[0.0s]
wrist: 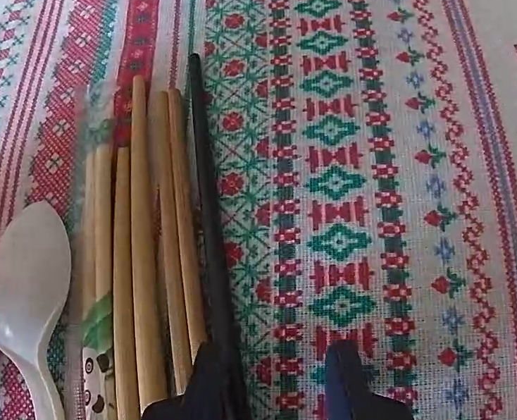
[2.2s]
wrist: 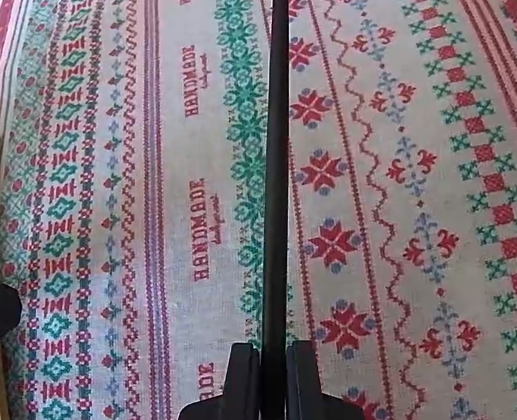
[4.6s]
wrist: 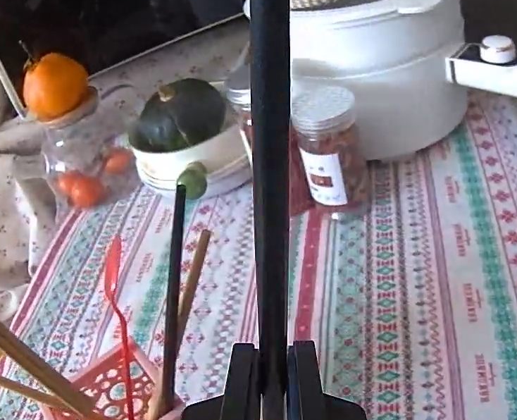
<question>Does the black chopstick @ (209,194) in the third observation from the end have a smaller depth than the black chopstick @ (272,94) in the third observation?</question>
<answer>No</answer>
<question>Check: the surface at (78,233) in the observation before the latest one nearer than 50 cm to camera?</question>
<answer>Yes</answer>
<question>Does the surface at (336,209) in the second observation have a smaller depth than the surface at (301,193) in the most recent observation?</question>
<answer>Yes</answer>
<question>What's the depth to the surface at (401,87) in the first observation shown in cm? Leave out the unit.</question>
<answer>15.7</answer>
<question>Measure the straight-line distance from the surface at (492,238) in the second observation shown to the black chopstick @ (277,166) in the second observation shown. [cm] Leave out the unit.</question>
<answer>7.1</answer>
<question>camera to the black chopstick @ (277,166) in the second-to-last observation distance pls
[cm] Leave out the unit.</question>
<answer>14.6</answer>
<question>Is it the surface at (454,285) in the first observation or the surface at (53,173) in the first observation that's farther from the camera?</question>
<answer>surface at (53,173) in the first observation</answer>
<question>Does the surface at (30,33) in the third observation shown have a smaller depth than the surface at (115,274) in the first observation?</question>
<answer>No</answer>
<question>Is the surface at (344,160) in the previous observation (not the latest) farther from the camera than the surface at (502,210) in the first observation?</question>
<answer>Yes</answer>
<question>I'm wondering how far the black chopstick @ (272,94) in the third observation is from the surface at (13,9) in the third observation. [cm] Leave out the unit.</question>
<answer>64.9</answer>
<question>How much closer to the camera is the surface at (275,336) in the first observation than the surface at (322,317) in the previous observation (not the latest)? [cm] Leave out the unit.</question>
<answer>2.9</answer>
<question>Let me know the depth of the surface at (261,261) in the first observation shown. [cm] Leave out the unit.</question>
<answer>14.4</answer>
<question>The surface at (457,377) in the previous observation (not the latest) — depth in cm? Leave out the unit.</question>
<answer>13.9</answer>
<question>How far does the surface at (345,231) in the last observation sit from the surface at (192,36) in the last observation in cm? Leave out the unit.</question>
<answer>38.5</answer>
